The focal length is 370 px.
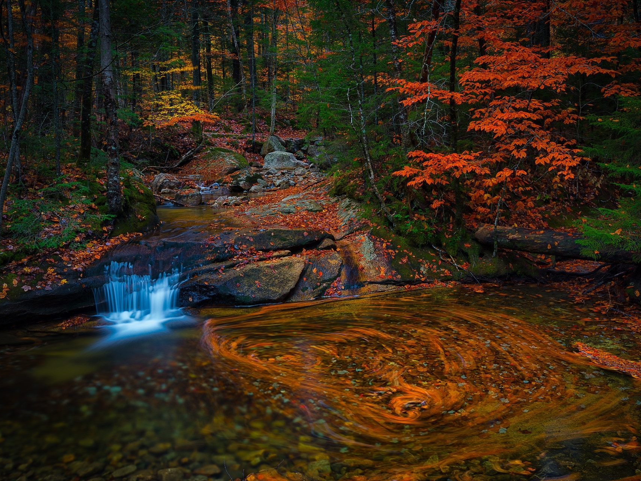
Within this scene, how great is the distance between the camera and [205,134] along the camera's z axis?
21794mm

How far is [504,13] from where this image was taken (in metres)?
10.8

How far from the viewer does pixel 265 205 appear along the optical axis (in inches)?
500

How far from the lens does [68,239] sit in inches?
329

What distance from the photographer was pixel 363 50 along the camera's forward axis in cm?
958

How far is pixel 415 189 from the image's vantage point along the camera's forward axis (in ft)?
33.3

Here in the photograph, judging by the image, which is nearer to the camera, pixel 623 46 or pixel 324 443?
pixel 324 443

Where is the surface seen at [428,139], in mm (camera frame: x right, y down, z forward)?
(3052, -2834, 10336)

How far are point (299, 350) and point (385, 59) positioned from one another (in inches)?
320

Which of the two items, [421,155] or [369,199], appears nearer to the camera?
[421,155]

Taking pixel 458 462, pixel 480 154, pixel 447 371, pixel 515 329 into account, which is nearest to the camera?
pixel 458 462

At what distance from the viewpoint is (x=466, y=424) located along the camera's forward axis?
13.0 ft

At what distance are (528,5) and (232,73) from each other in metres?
24.7

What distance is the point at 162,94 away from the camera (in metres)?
18.1

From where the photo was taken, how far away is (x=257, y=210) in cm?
1217

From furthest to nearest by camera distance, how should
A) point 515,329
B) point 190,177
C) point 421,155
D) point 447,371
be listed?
point 190,177
point 421,155
point 515,329
point 447,371

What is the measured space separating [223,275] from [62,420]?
433cm

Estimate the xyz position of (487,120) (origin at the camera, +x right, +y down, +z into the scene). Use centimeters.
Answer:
(355, -256, 777)

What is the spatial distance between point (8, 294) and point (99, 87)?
925cm

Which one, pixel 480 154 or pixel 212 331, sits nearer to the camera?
pixel 212 331

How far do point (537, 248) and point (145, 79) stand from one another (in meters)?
27.0

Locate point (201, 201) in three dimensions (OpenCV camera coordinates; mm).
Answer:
(-4618, -1522, 14703)

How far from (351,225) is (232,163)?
35.9 feet
